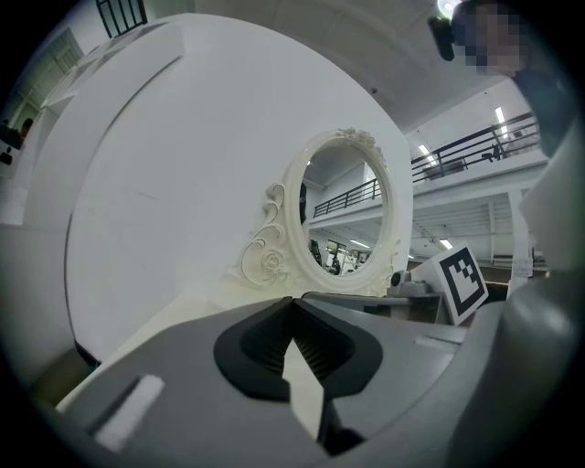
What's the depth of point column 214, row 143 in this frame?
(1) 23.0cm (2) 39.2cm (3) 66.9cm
2
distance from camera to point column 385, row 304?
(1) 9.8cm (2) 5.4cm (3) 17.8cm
1
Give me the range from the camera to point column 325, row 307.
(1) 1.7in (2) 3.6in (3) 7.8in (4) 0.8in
2
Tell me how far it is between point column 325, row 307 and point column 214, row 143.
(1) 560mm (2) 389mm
1
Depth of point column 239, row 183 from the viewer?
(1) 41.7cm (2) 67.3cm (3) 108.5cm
1
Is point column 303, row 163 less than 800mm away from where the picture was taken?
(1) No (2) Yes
2
